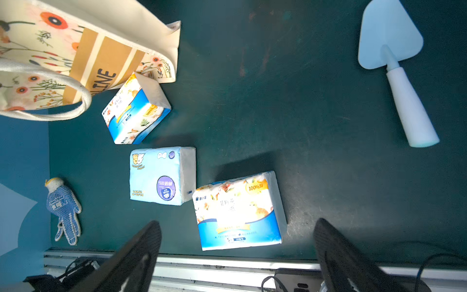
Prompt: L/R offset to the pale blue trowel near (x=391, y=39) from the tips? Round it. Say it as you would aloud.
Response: Twenty-two centimetres to the right.

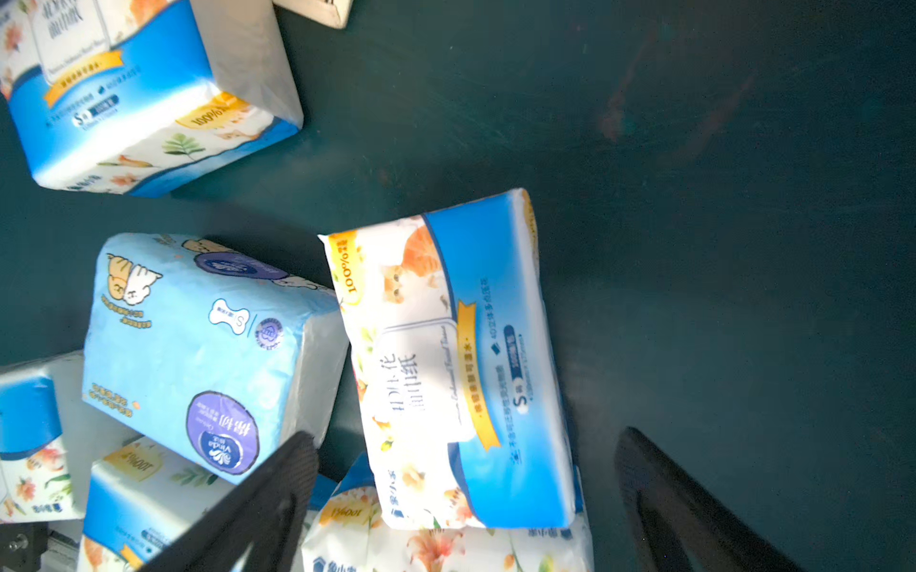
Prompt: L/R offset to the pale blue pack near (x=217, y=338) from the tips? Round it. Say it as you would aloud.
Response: Thirteen centimetres to the left.

